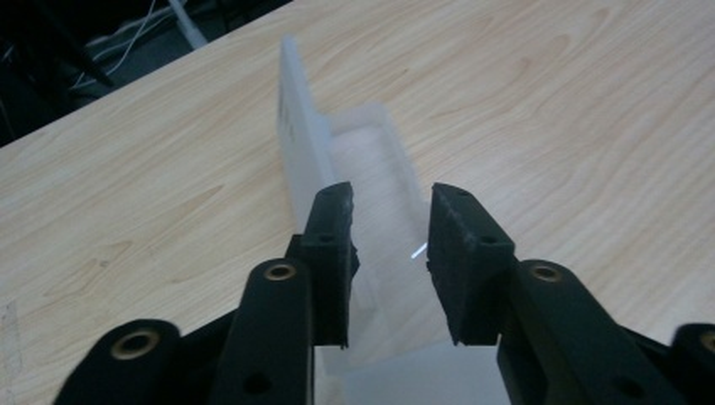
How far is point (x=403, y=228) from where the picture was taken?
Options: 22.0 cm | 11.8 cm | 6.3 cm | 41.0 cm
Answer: 22.0 cm
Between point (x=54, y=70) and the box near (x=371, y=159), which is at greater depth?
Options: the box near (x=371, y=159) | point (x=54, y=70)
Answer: point (x=54, y=70)
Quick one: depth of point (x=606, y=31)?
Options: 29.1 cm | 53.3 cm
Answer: 29.1 cm
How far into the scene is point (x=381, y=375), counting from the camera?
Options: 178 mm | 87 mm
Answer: 178 mm
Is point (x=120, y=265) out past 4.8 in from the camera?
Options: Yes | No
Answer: Yes
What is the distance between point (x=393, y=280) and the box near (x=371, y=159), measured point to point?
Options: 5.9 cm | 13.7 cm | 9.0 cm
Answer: 9.0 cm
